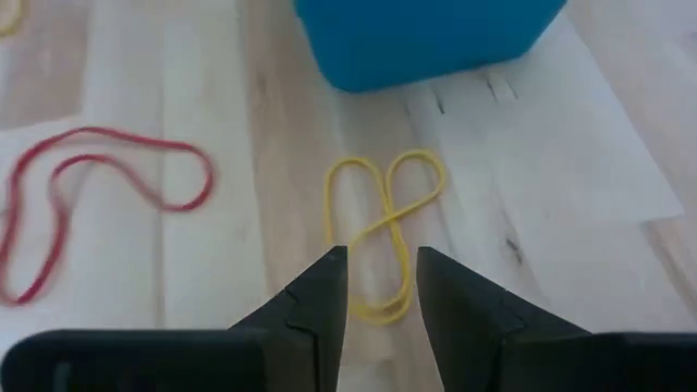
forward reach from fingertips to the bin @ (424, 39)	7.0 centimetres.
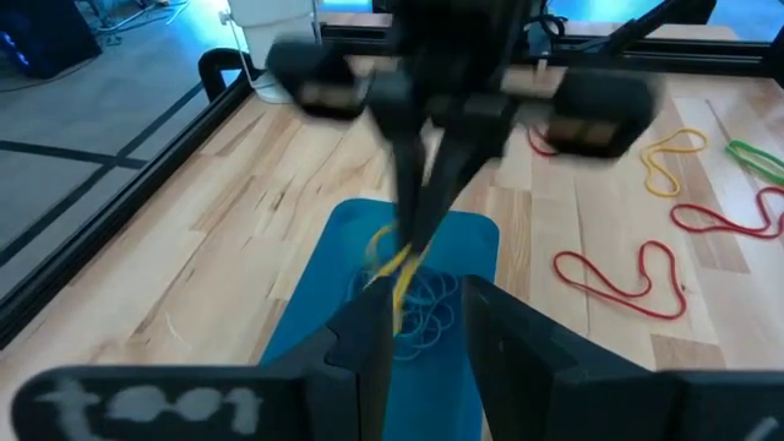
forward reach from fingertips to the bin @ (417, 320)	16.7 centimetres.
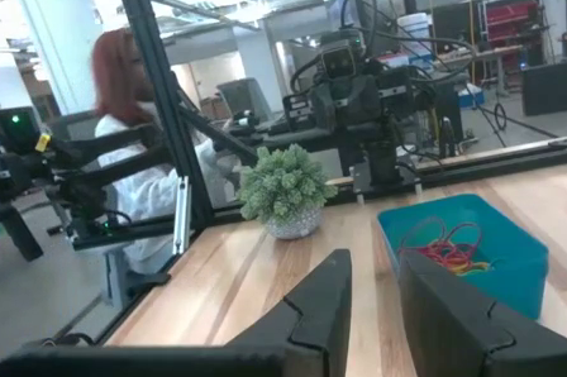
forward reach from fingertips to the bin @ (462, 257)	32.8 centimetres.
